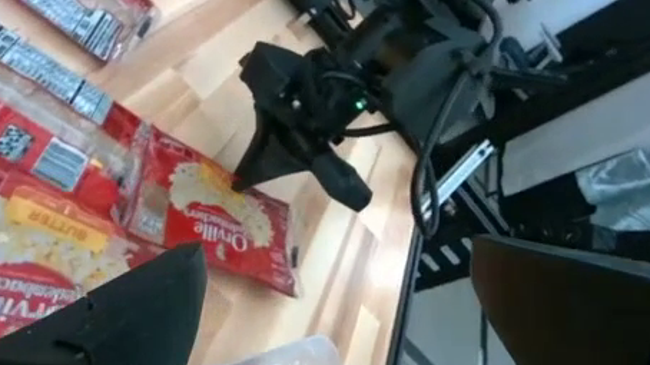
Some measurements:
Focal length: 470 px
The depth of the spot at pixel 348,305 is 50 cm.
Measured in 3D, the distance from the spot at pixel 43,20 to the spot at pixel 619,115 is 345 cm.
Of the spot at pixel 289,62 and the spot at pixel 192,109, the more distant from the viewpoint is the spot at pixel 192,109.
Measured from the camera, the spot at pixel 43,20 is 35 cm away.
